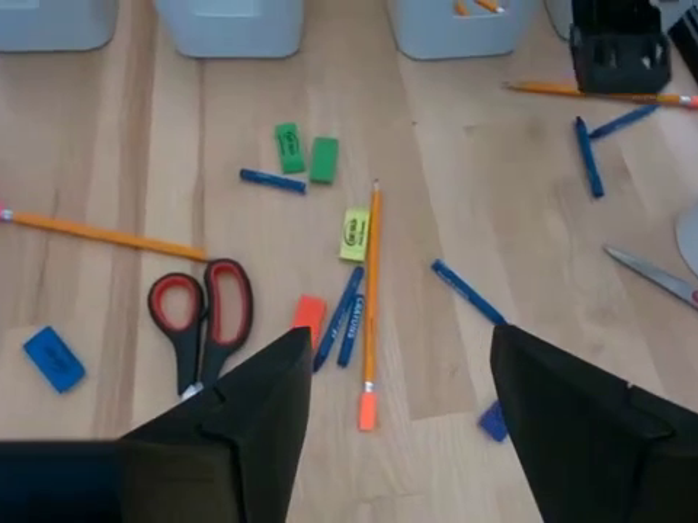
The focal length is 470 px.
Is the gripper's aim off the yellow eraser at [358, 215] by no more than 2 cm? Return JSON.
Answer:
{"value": false}
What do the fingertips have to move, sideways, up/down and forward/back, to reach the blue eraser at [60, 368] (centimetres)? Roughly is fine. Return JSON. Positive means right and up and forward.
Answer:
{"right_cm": -21, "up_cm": -12, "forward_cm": 18}
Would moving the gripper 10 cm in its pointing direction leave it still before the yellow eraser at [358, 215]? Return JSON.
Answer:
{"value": true}
